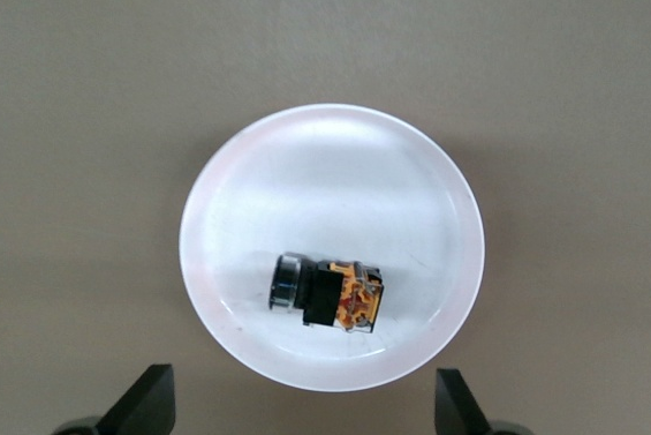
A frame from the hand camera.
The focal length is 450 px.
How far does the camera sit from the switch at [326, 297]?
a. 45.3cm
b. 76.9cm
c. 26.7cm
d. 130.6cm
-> c. 26.7cm
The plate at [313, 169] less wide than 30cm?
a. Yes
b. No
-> a. Yes
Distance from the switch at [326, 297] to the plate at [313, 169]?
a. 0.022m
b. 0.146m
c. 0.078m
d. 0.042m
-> c. 0.078m
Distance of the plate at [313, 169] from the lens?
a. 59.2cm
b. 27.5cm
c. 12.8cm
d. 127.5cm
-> b. 27.5cm
